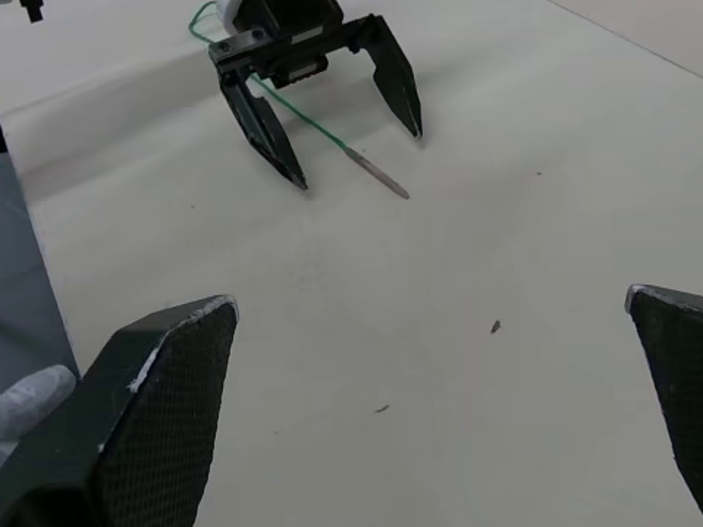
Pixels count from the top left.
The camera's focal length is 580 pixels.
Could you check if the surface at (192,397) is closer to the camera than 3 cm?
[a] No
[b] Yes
a
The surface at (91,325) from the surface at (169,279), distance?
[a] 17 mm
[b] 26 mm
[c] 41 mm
c
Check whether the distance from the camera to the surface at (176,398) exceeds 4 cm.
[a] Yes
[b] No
a
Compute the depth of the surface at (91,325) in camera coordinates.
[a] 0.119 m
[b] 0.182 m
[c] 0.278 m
c
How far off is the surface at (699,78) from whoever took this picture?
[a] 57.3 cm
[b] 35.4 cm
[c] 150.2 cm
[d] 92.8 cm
b
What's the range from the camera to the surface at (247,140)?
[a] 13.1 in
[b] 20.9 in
a
